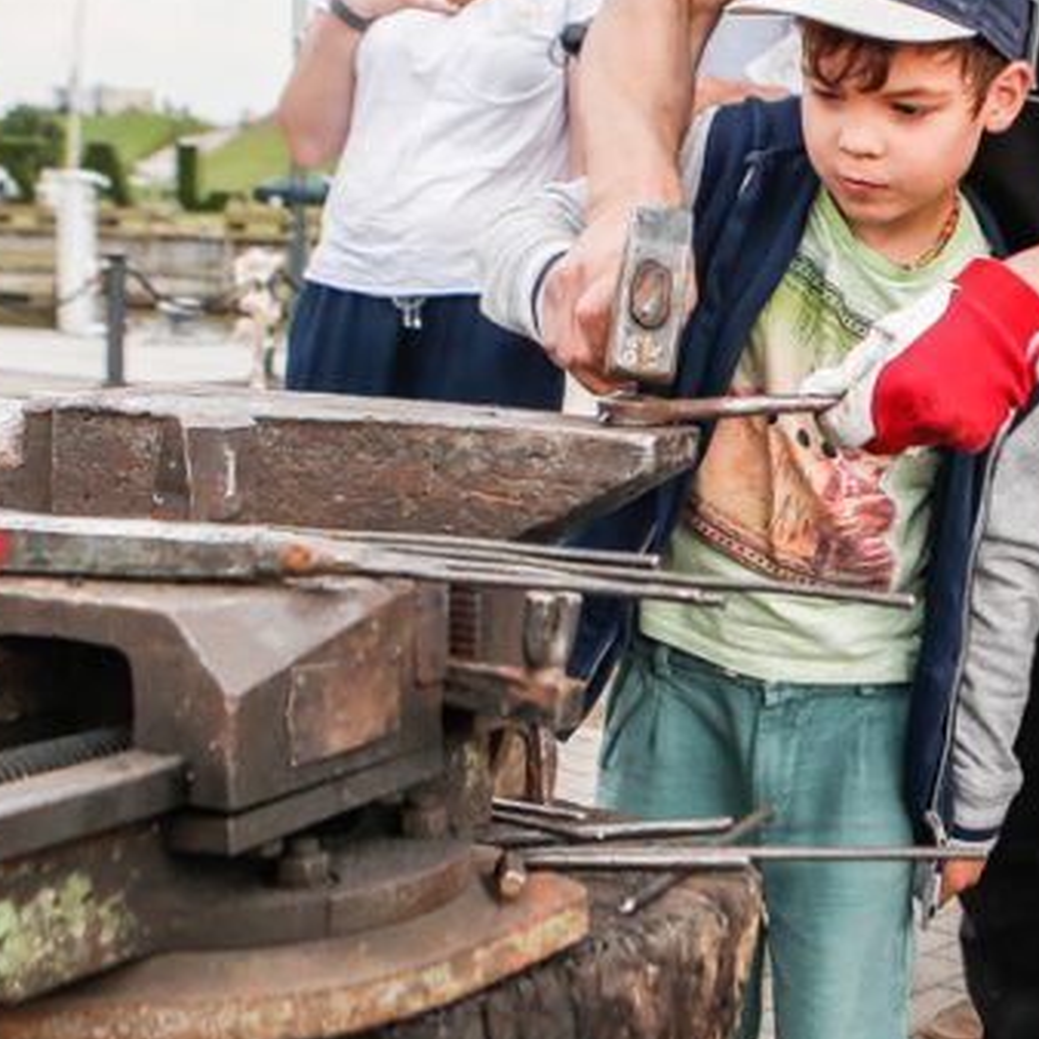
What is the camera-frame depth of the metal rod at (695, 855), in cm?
149.5
